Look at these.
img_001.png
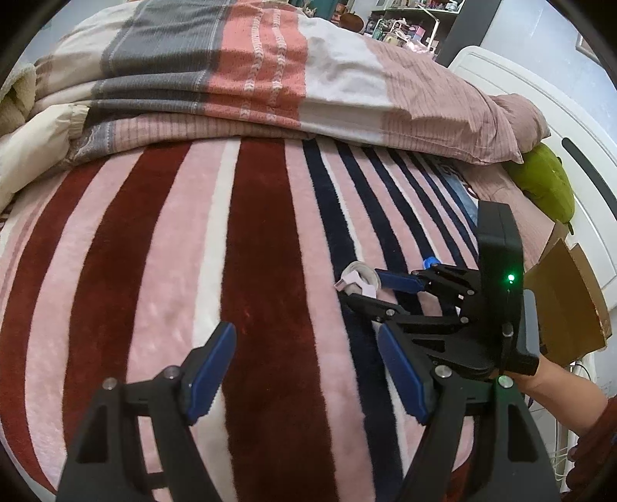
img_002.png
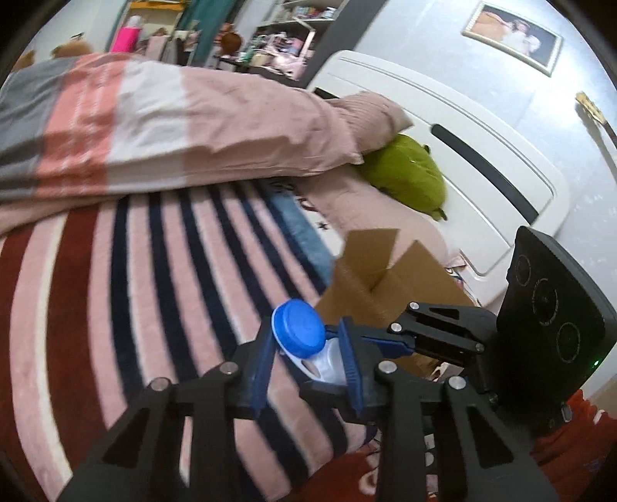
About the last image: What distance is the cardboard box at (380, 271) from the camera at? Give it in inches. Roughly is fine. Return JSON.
{"answer_in": 14}

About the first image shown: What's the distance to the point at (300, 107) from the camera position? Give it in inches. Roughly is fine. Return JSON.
{"answer_in": 13}

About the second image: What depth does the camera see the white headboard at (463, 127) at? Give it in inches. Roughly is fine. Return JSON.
{"answer_in": 25}

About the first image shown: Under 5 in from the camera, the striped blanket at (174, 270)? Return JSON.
{"answer": false}

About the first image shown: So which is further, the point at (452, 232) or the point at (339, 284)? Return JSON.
{"answer": "point at (452, 232)"}

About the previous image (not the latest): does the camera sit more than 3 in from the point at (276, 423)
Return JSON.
{"answer": true}

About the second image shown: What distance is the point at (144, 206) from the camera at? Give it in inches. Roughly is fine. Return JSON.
{"answer_in": 14}

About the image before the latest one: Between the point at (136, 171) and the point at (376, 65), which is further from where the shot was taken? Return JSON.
{"answer": "point at (376, 65)"}

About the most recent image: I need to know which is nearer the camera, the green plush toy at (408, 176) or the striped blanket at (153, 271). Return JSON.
{"answer": "striped blanket"}

